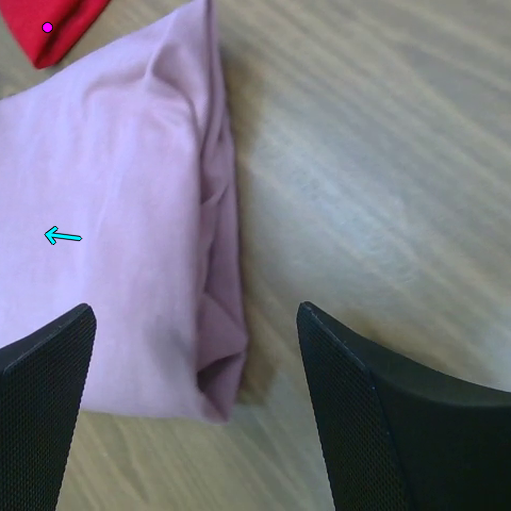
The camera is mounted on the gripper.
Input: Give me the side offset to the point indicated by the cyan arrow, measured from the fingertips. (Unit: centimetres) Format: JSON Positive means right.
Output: {"right_cm": -8.5}
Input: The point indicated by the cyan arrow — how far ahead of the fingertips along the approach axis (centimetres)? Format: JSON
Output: {"value_cm": 8.1}
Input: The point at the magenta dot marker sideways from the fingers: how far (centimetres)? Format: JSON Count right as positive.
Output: {"right_cm": -9.6}
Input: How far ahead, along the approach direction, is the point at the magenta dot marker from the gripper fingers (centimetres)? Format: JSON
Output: {"value_cm": 20.1}
